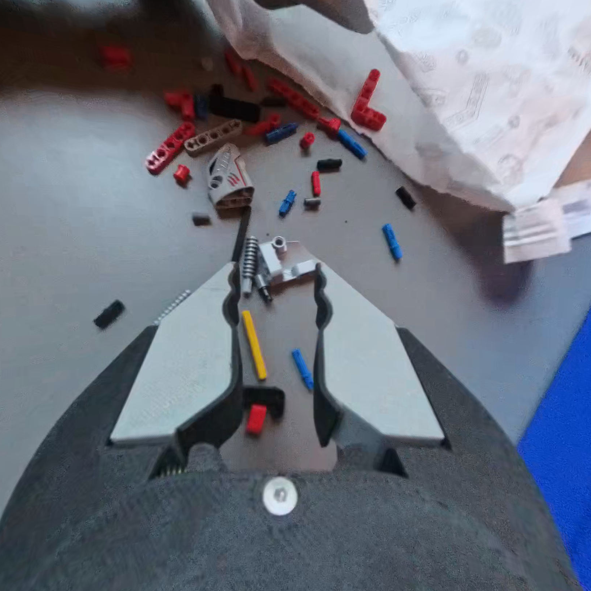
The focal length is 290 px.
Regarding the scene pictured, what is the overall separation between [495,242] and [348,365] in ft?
0.637

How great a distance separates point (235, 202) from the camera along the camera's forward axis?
0.172 meters

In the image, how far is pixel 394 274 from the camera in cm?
19.5

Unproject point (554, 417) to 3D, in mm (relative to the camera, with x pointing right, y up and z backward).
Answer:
(162, -76, -195)

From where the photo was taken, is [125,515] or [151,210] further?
[151,210]

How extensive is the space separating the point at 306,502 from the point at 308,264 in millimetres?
138

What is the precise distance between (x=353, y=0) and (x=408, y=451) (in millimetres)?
216

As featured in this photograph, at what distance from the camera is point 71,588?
39mm

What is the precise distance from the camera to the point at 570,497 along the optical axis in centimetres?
15.9

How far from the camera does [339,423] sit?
7.1 centimetres

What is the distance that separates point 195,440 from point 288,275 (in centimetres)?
12.3

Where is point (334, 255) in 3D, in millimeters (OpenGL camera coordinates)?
(24, 26, -188)

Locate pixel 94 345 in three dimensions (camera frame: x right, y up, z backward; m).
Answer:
(-0.106, -0.026, -0.148)

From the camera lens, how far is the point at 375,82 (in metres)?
0.205

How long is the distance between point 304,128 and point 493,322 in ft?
0.599

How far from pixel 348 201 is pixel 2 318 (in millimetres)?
205

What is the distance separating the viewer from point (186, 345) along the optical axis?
0.085m

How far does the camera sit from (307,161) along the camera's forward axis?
0.193 m

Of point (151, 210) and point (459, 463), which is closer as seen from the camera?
point (459, 463)

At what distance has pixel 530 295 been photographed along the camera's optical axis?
217mm

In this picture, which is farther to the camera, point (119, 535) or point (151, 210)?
point (151, 210)
